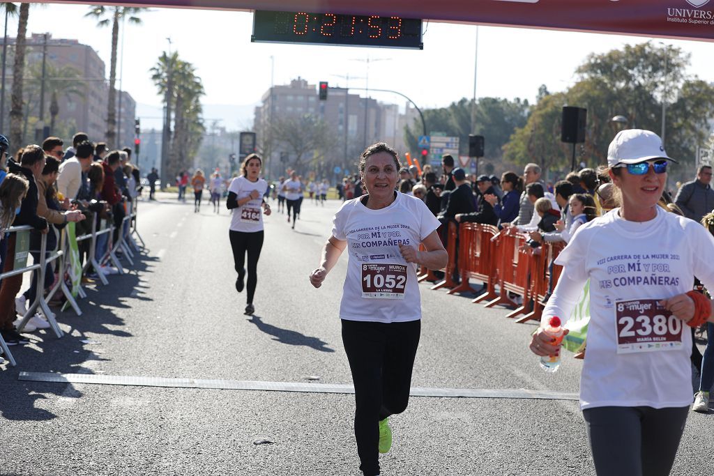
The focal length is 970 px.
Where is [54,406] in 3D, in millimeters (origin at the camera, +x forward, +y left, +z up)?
(6859, 2135, -1192)

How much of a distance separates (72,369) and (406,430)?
3253 mm

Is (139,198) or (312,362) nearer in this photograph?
(312,362)

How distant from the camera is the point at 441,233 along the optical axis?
1725 cm

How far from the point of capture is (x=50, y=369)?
820 centimetres

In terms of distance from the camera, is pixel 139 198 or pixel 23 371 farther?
pixel 139 198

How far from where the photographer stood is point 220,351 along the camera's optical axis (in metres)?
9.39

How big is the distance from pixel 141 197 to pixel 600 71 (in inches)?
1419

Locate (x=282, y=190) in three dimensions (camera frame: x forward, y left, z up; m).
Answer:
(35.75, 2.73, 1.75)

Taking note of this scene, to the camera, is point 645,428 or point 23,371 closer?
point 645,428

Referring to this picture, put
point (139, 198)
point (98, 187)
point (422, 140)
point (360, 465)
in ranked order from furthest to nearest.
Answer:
point (139, 198), point (422, 140), point (98, 187), point (360, 465)

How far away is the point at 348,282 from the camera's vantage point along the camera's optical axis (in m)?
5.43

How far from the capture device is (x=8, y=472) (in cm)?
528

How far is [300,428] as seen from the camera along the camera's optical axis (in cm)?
648

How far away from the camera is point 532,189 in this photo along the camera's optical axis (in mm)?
13211

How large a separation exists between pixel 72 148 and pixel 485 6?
22.8 feet

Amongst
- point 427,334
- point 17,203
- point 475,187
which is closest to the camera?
point 17,203

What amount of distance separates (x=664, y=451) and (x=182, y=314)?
9052 millimetres

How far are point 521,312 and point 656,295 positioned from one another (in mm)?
9354

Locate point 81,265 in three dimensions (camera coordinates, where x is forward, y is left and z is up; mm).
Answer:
(12891, 3661, -361)

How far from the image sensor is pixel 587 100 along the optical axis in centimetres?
7500

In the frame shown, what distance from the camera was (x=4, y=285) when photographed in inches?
367

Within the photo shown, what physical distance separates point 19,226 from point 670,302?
724 cm
